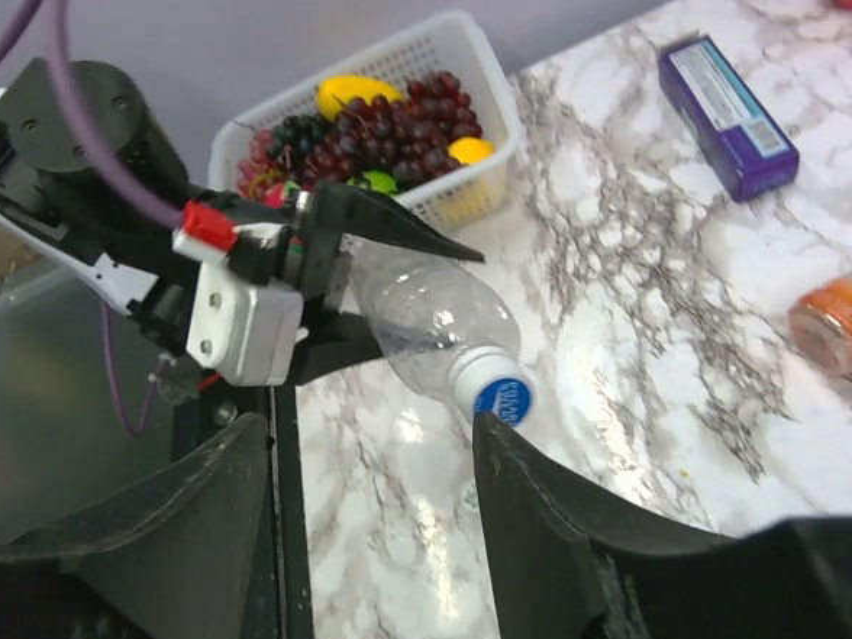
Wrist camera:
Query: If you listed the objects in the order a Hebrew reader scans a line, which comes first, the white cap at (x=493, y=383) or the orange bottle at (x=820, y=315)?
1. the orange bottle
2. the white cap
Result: 1
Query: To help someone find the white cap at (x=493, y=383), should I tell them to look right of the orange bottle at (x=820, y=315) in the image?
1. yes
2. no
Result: 2
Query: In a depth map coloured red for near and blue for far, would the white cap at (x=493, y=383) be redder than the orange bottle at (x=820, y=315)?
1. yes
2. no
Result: 1
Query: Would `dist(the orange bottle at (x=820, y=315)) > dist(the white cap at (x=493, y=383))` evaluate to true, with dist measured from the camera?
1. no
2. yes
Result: 2
